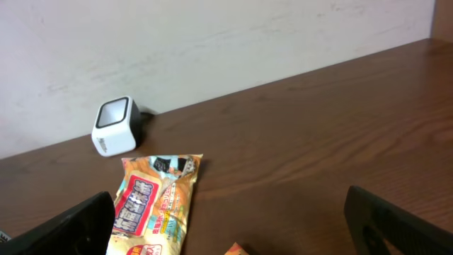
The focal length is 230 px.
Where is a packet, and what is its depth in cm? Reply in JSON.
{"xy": [154, 191], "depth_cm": 31.3}
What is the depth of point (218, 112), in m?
0.53
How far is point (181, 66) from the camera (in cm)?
56.2
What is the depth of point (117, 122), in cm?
47.8
